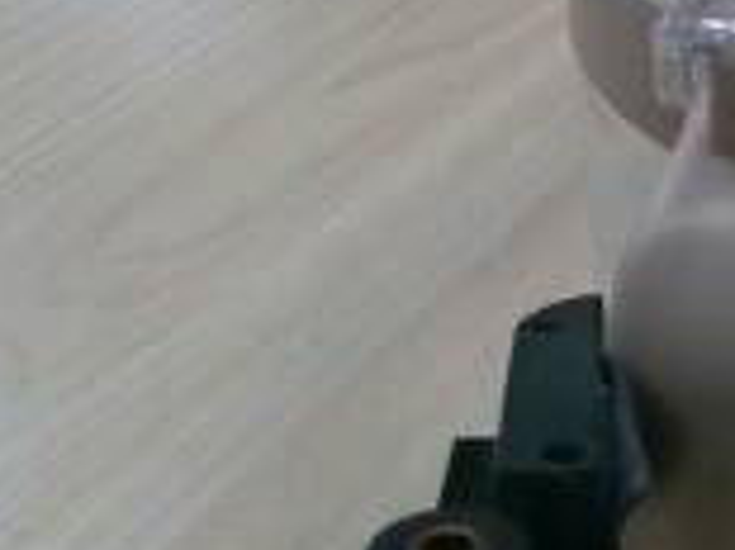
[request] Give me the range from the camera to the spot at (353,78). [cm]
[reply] 26.2cm
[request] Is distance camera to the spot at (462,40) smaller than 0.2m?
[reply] no
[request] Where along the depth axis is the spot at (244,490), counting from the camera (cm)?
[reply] 18.2cm
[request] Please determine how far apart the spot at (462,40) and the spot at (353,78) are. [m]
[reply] 0.029m
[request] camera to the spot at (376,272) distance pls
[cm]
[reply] 21.2cm
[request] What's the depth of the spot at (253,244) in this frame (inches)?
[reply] 8.9in
